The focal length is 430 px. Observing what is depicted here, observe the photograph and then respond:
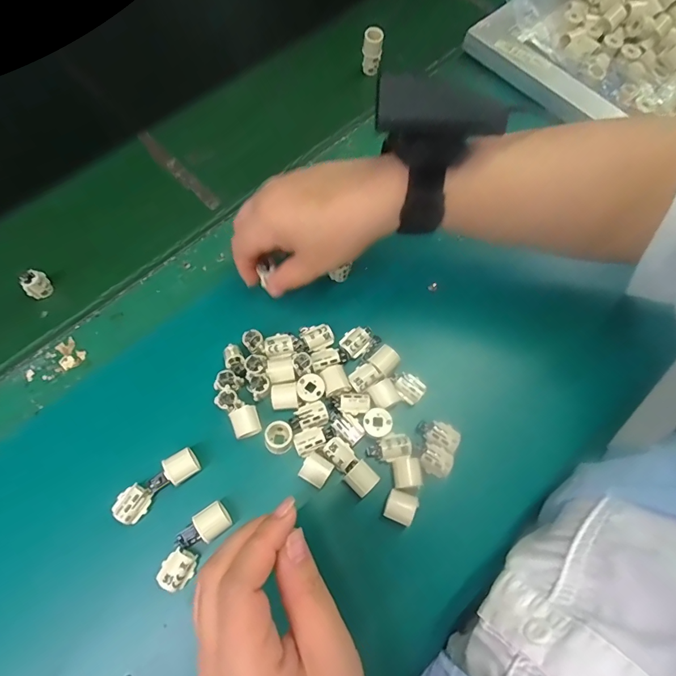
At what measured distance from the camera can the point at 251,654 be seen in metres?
0.169

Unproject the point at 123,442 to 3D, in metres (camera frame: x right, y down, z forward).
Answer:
(-0.170, 0.082, 0.339)

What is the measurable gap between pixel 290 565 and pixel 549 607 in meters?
0.118

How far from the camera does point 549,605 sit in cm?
18.9

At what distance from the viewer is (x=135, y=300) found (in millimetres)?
356

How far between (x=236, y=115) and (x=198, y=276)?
384 millimetres

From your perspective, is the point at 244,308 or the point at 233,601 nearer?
the point at 233,601

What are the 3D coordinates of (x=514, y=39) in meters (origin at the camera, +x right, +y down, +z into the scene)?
(0.180, -0.304, 0.434)

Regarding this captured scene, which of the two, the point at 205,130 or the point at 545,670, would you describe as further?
the point at 205,130

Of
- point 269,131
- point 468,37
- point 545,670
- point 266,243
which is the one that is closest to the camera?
point 545,670

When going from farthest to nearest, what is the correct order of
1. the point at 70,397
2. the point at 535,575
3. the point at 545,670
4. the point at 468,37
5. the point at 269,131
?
1. the point at 269,131
2. the point at 468,37
3. the point at 70,397
4. the point at 535,575
5. the point at 545,670

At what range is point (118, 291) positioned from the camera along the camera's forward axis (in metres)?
0.363

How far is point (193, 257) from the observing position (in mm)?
372

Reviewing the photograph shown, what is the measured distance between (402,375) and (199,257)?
0.663 ft

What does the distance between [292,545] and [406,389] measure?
14.7cm

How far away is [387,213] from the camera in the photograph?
26.3 centimetres

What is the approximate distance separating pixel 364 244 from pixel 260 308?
0.438 ft

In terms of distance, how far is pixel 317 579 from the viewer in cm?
20.2

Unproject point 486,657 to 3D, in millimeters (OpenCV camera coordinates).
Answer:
(68, 146, 193)

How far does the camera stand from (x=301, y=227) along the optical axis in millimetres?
275

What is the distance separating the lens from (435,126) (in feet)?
0.757

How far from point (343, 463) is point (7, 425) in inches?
9.82

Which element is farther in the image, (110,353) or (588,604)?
(110,353)
